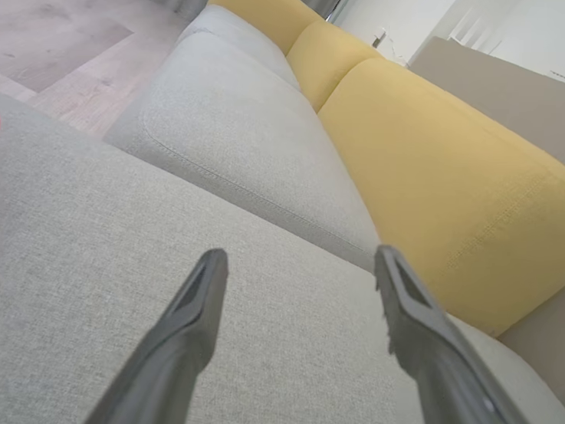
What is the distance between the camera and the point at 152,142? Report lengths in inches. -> Somewhere near 22.6 inches.
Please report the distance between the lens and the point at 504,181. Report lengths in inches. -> Roughly 26.9 inches from the viewpoint.
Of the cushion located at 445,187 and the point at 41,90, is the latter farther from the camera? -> yes
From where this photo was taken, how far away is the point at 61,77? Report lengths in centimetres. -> Somewhere near 126.9 centimetres.
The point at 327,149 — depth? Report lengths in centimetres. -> Around 103.3 centimetres.
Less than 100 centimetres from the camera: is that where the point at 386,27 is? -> no
